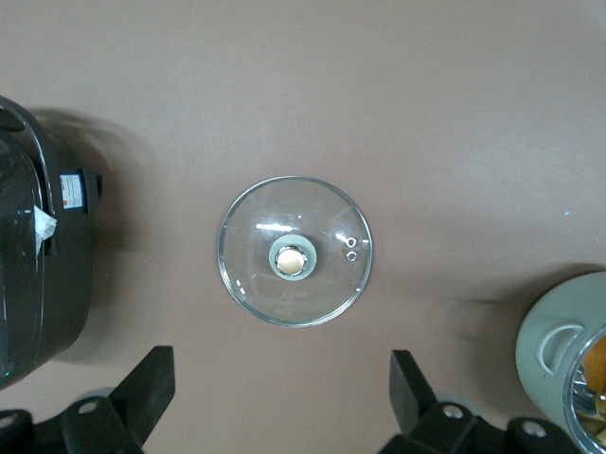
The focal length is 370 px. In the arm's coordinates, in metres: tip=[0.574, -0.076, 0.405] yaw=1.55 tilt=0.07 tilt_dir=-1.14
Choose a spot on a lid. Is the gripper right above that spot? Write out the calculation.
Lid: at (295, 243)
Where the gripper would land: (315, 240)
Gap right in the picture ~ -0.028 m
Gap up in the picture ~ 0.000 m
Picture right, in the arm's axes = (cos(yaw), sin(yaw)) = (cos(1.55), sin(1.55)) = (0.021, 1.000)
Picture up, in the arm's axes = (-sin(yaw), cos(yaw)) = (-1.000, 0.021)
Move = gap right * picture right + gap up * picture up = -0.028 * (0.021, 1.000) + 0.000 * (-1.000, 0.021) = (-0.001, -0.028) m
Goal = tip + move = (0.574, -0.076) + (-0.001, -0.028) = (0.573, -0.104) m
Length of the move = sqrt((-0.001)**2 + (-0.028)**2) = 0.028 m
Lined up (within 0.02 m)? 0.028 >= 0.02, so no
